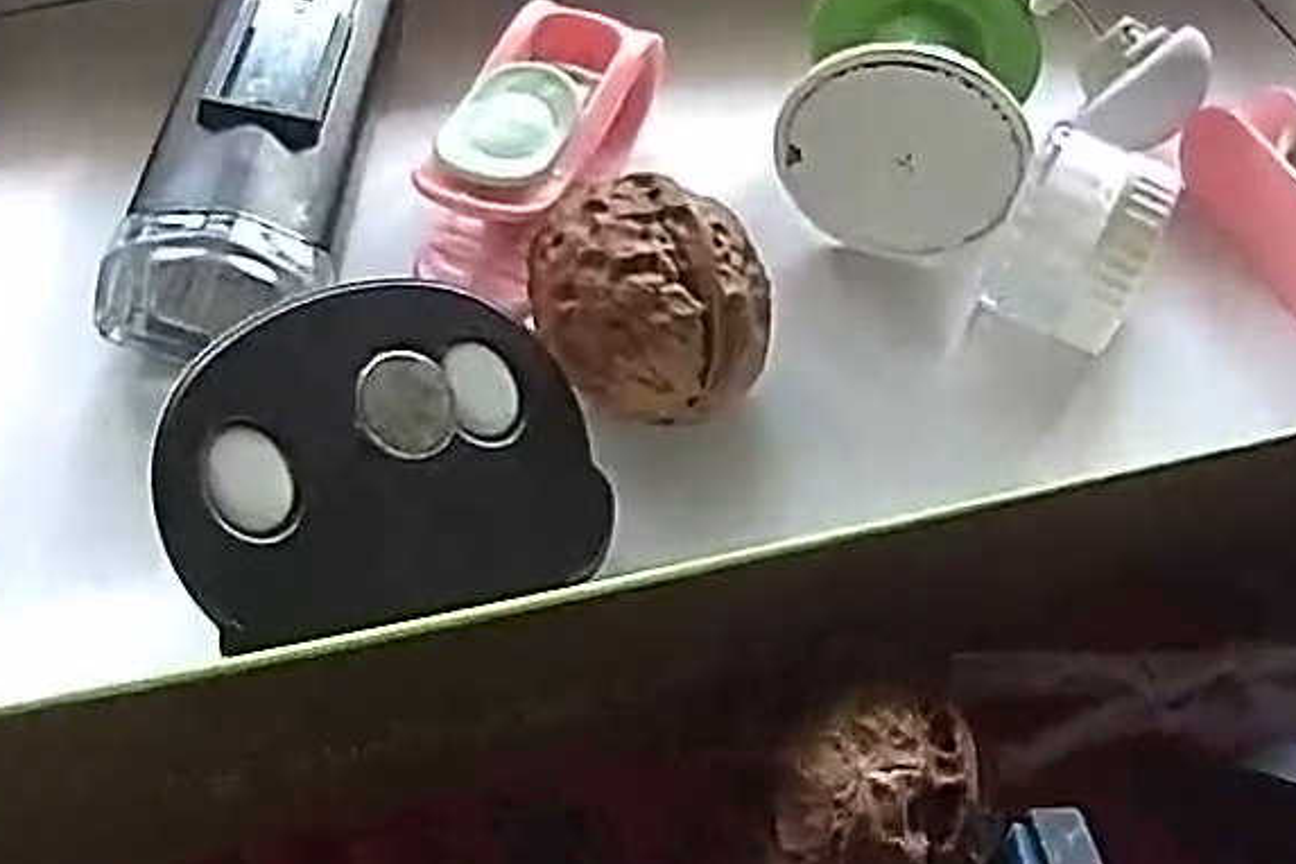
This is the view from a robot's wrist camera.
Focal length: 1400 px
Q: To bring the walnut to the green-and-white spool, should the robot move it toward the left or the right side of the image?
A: right
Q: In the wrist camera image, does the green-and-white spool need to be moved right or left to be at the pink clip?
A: left
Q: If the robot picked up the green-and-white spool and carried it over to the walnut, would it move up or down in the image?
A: down
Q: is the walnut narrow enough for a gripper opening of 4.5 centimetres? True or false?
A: true
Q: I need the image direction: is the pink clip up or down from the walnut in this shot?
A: up
